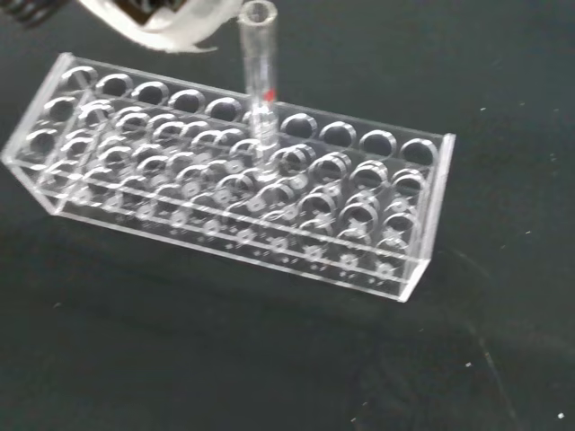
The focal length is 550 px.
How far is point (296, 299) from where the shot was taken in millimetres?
356

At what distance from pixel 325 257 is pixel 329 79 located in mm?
152

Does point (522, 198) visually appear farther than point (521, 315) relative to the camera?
Yes

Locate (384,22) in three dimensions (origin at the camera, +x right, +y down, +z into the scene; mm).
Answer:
(78, -160, 456)

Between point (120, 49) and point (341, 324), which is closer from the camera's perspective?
point (341, 324)

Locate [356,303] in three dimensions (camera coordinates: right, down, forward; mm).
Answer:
(42, 57, 354)

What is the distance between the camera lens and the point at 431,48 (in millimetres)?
444

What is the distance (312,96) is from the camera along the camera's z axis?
0.426 meters

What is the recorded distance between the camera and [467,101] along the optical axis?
16.58 inches

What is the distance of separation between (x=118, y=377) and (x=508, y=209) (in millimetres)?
279

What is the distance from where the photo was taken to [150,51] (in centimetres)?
44.7

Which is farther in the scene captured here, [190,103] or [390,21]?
[390,21]

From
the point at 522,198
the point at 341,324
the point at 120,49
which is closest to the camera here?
the point at 341,324

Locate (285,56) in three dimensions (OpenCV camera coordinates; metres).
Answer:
(-0.004, -0.130, 0.443)

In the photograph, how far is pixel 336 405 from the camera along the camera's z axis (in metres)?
0.327

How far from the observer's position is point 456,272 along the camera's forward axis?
0.362 metres

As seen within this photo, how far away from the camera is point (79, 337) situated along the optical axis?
1.141ft

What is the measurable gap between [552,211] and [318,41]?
0.221m

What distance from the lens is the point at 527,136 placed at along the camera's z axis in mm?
406

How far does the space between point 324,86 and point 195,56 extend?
0.108 meters

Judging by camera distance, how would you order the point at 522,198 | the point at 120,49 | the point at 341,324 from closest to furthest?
1. the point at 341,324
2. the point at 522,198
3. the point at 120,49

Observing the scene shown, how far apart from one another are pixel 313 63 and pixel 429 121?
0.339 feet

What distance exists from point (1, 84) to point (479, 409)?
16.40 inches
